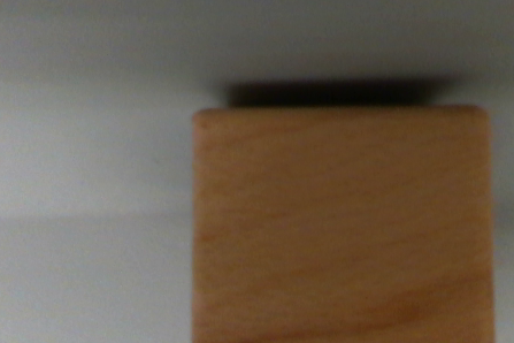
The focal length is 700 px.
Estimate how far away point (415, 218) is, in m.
0.118
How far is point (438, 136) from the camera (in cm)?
11.9
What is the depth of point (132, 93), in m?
0.151
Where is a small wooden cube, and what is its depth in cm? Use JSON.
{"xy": [343, 245], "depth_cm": 11.7}
